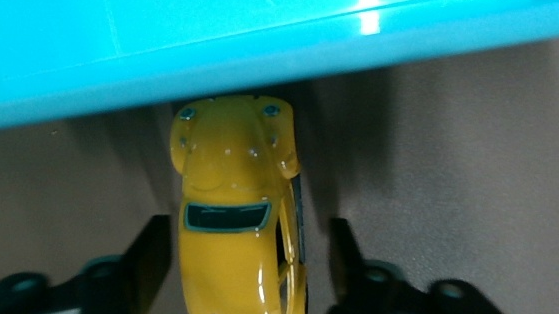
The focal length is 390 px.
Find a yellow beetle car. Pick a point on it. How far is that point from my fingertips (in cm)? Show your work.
Where the fingertips would meet: at (249, 248), depth ≈ 16.4 cm
Yellow beetle car: at (241, 243), depth ≈ 12.8 cm
Forward = object depth − fingertip depth = 12.8 − 16.4 = -3.6 cm
Right of the fingertips ≈ 0.0 cm
Down from the fingertips ≈ -1.6 cm
Total distance = √(forward² + right² + down²) = √((-3.6)² + 0.0² + (-1.6)²) = 3.9 cm
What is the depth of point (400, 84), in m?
0.146
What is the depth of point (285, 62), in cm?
14.4
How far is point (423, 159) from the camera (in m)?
0.150
